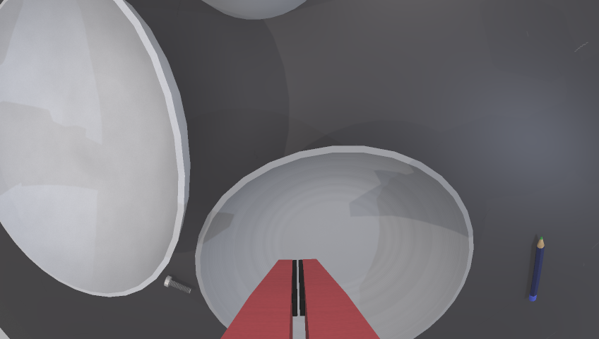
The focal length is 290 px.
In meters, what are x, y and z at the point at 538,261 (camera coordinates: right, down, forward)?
(0.224, 0.086, 0.194)

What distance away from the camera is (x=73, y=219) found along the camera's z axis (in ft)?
0.557

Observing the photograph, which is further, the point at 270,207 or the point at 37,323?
the point at 37,323

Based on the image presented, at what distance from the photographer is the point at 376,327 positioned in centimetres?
18.6

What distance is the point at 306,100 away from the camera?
0.528 ft

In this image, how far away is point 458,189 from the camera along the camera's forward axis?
7.00 inches

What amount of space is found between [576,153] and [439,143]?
0.489ft

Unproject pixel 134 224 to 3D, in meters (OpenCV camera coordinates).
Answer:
(-0.112, 0.038, 0.170)

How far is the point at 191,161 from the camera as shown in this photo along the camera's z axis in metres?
0.175

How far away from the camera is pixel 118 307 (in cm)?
23.2

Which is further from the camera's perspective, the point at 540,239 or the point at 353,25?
the point at 540,239

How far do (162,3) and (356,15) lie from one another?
11.6cm

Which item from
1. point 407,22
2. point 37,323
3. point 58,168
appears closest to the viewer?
point 407,22

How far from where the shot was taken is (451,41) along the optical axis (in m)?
0.145

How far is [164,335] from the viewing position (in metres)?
0.241

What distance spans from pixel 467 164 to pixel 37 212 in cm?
31.9

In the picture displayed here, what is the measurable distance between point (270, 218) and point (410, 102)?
11.2cm
